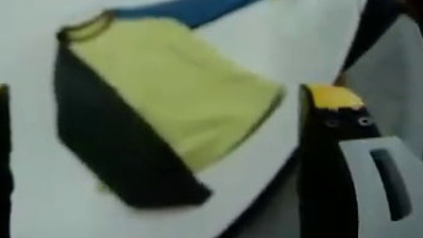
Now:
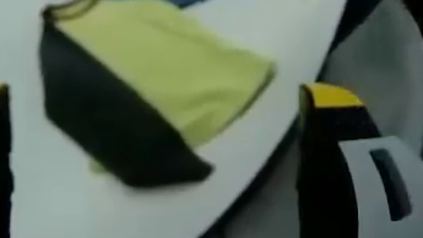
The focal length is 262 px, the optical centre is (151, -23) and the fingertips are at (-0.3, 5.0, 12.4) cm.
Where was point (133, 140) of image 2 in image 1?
[136, 164]
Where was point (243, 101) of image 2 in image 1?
[247, 127]
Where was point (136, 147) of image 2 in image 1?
[139, 171]
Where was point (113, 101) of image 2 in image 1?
[120, 125]
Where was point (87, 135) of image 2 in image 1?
[94, 157]
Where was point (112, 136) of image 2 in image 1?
[117, 159]
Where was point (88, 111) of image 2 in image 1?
[97, 133]
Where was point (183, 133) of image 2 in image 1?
[184, 158]
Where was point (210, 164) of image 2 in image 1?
[210, 188]
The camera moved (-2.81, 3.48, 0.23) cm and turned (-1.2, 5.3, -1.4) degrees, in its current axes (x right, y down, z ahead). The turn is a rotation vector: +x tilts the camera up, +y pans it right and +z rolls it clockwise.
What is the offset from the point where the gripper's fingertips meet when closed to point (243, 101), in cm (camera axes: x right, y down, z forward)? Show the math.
Match in image 1: (247, 127)
Lens distortion: too large to triangulate
Depth ≈ 31.4 cm
Right of the camera ≈ 12.5 cm
Down from the camera ≈ 16.9 cm
From the fingertips = (right, down, depth) − fingertips = (12.5, 16.9, 31.4) − (-0.3, 5.0, 12.4) = (12.8, 11.9, 19.0) cm
Would closing now pinch that exact spot? no
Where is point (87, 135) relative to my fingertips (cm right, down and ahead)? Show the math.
Match in image 1: (94, 157)
Lens distortion: too large to triangulate
Depth ≈ 28.0 cm
Right of the camera ≈ -8.1 cm
Down from the camera ≈ 19.9 cm
From the fingertips = (right, down, depth) − fingertips = (-8.1, 19.9, 28.0) − (-0.3, 5.0, 12.4) = (-7.8, 14.9, 15.6) cm
Would closing now pinch that exact spot? no
